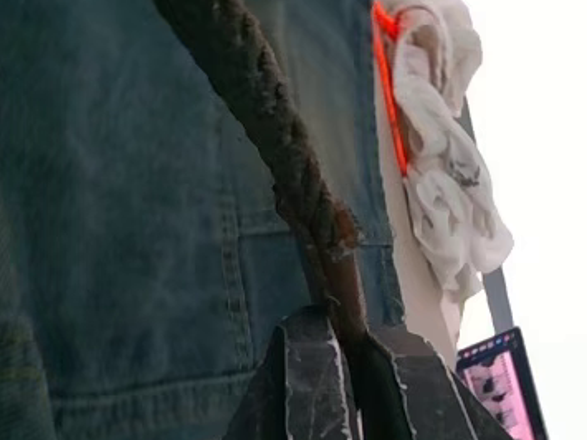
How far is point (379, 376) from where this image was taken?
7.6cm

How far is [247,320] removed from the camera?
0.236 m

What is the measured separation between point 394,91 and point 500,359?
411 mm

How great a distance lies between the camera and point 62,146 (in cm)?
16.3

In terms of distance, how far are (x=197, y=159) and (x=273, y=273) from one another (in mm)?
61

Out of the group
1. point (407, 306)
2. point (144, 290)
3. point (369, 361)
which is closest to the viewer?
point (369, 361)

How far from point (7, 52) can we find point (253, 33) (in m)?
0.101

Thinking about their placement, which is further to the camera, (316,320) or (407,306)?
(407,306)

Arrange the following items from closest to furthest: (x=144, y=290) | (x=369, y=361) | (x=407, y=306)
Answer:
(x=369, y=361), (x=144, y=290), (x=407, y=306)

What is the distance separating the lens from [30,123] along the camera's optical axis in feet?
0.502

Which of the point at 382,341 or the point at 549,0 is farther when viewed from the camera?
the point at 549,0

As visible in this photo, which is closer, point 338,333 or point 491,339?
point 338,333

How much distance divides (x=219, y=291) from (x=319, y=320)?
140 mm

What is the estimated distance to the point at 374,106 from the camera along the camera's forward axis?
1.420ft

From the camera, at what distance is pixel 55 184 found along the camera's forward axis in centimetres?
15.9

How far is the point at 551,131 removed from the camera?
774 millimetres

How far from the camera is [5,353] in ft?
0.428

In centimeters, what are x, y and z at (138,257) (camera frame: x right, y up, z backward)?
(-4.4, -1.1, -18.5)

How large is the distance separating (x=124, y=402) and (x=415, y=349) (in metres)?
0.113

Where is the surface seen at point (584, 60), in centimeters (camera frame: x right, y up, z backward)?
(33.2, 18.1, -74.0)

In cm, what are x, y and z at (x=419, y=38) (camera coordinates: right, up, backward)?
(10.0, 14.4, -52.4)

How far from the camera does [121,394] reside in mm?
171

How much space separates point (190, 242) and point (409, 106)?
0.325 meters
